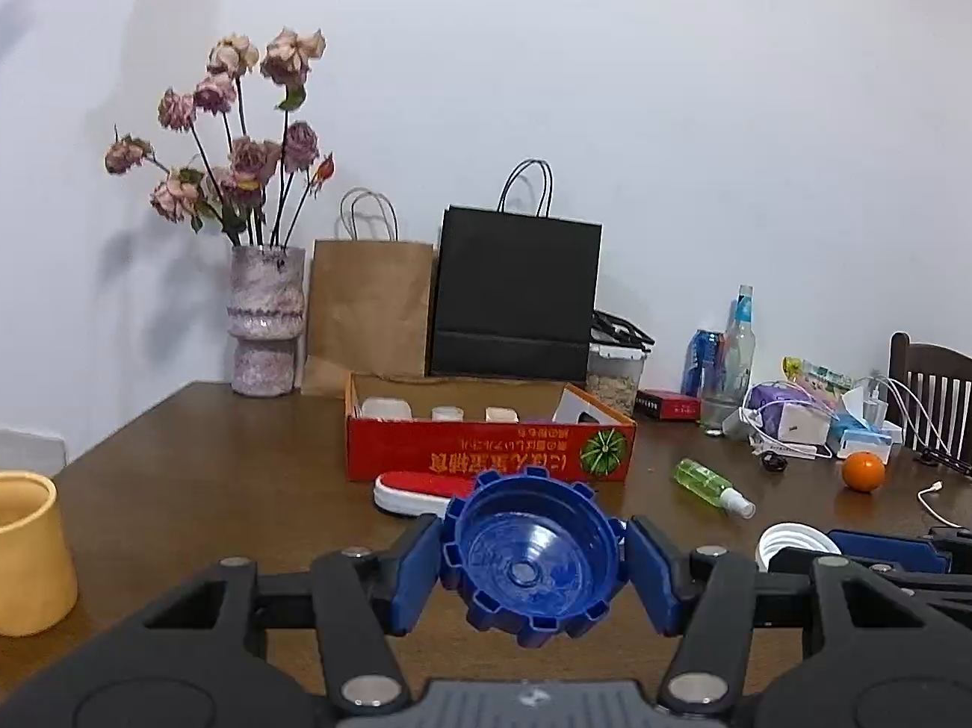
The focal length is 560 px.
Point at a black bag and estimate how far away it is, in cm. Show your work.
Position in the image: (516, 281)
Edge pixels: (438, 262), (596, 277)
Apparent size = √((596 − 438)² + (277 − 262)²) = 159 px
Physical size ≈ 25.3 cm
Distance = focal length × physical size / apparent size = 560 × 25.3 / 159 = 89.1 cm
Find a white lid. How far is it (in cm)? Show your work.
Position in the image: (615, 352)
Edge pixels: (590, 349), (647, 355)
Apparent size = √((647 − 590)² + (355 − 349)²) = 57 px
Physical size ≈ 9.9 cm
Distance = focal length × physical size / apparent size = 560 × 9.9 / 57 = 97.3 cm
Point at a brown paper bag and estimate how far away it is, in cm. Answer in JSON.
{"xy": [371, 288], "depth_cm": 86.4}
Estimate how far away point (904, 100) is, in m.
1.048
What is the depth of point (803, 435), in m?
0.823
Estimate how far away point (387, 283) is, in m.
0.865
